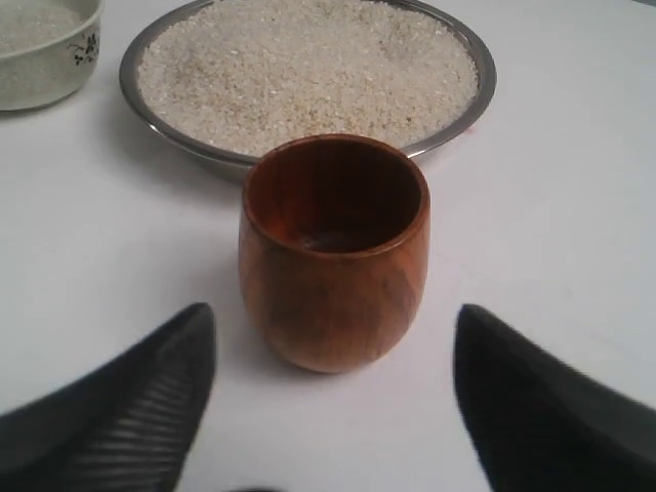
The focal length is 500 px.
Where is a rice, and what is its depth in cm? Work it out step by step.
Position in the image: (249, 76)
Endpoints: (138, 77), (477, 77)
Size in the image = 477 - 138 = 339 px
True size ~ 21.3 cm
Distance from the camera = focal length * true size / size in the image = 500 * 21.3 / 339 = 31.4 cm
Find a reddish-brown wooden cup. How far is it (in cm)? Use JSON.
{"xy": [335, 220], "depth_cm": 23.0}
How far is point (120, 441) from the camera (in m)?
0.076
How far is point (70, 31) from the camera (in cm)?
34.6
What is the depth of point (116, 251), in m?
0.261
